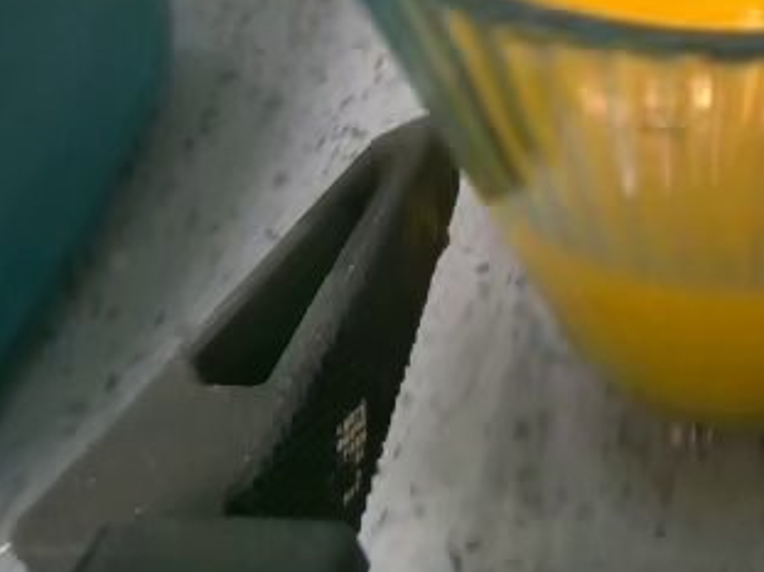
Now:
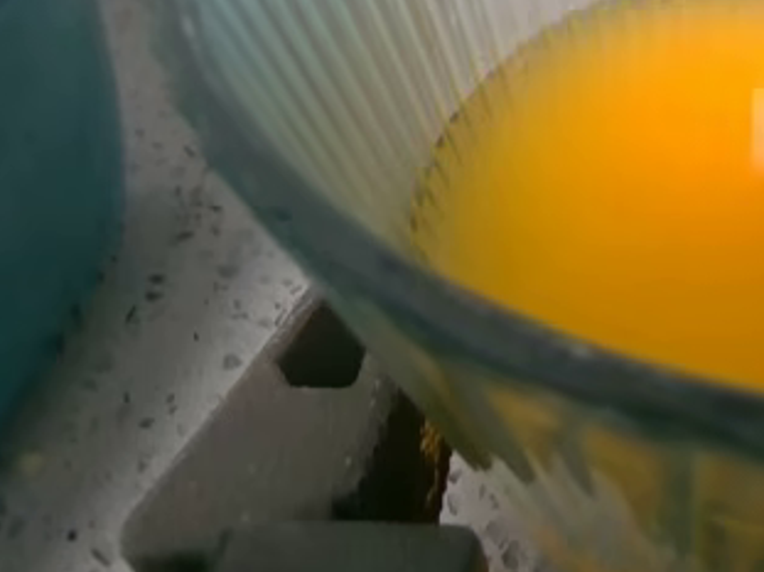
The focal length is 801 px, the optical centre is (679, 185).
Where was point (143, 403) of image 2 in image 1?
[209, 216]
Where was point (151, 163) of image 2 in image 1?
[193, 16]
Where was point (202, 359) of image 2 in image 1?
[257, 179]
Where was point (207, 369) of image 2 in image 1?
[263, 187]
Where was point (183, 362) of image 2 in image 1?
[238, 184]
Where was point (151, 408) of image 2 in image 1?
[216, 218]
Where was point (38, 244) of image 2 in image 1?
[107, 70]
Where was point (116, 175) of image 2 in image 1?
[166, 17]
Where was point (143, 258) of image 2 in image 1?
[195, 99]
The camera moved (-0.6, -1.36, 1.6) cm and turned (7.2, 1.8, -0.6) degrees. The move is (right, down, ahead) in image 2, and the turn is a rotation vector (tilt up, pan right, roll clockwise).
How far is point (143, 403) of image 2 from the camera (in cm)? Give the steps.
Same point in image 1: (209, 216)
Lens distortion: small
Corrected for the turn = (209, 216) rotated by (-7.2, -1.8, 0.6) degrees = (167, 314)
Shift in y = 314 - 403 = -89 px
Pixels from centre = 314 - 185 = 129 px
Depth = (focal length · move down - pixels from centre · move ahead) / shift = (801 · (-1.36) - 129 · 1.6) / (-89) = (-1089.36 - 206.4) / (-89) = -1295.76 / (-89) = 14.6 cm
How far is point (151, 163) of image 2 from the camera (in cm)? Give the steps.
Same point in image 1: (193, 16)
Lens distortion: small
Corrected for the turn = (193, 16) rotated by (-7.2, -1.8, 0.6) degrees = (169, 112)
Shift in y = 112 - 163 = -51 px
Pixels from centre = 112 - 185 = -73 px
Depth = (focal length · move down - pixels from centre · move ahead) / shift = (801 · (-1.36) - (-73) · 1.6) / (-51) = (-1089.36 - (-116.8)) / (-51) = -972.56 / (-51) = 19.1 cm
